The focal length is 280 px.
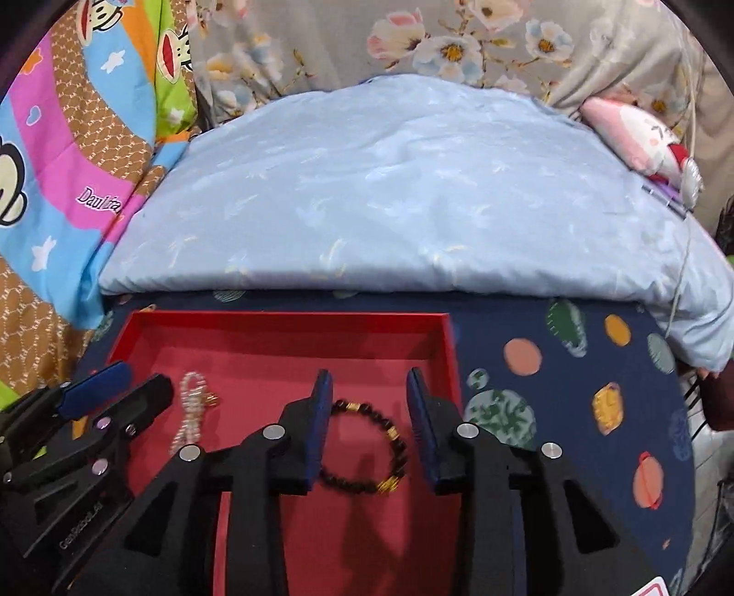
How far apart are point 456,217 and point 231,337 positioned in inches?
8.44

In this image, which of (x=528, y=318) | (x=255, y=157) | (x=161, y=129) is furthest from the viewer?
(x=161, y=129)

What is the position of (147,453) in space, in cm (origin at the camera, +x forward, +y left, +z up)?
(14.6, 16.9, -11.1)

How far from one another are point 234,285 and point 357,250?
110 millimetres

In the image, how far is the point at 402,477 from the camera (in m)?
0.140

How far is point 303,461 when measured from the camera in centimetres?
6.9

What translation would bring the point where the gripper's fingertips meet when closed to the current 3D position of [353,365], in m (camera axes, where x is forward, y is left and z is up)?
(0.061, 0.012, -0.002)

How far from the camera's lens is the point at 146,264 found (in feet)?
0.791

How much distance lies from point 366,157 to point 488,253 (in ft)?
0.761

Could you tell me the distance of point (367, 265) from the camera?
0.689ft

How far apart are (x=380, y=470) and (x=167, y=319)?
0.190 m

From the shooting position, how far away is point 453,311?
0.702ft

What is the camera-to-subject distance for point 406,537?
0.117m

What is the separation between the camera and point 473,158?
0.344 metres

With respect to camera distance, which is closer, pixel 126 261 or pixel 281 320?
pixel 281 320

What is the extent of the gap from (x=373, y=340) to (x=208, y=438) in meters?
0.135

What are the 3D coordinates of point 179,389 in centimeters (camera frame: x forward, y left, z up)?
(18.3, 15.0, -6.4)

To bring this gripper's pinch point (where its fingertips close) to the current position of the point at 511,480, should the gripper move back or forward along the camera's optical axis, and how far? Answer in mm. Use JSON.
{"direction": "back", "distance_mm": 67}

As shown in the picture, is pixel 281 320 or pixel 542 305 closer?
pixel 281 320

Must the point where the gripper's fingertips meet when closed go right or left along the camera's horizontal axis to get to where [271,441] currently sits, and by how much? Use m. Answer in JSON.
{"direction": "left", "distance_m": 0.029}

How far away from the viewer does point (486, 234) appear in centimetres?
22.5

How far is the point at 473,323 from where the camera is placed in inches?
8.10

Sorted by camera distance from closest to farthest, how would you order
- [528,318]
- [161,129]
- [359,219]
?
[528,318] → [359,219] → [161,129]

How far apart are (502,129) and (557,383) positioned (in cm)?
54.7

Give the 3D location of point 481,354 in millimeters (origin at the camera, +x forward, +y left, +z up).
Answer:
(189, -80, -32)

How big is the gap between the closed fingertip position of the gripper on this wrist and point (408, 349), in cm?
6.1

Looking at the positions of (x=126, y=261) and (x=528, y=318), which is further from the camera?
(x=126, y=261)
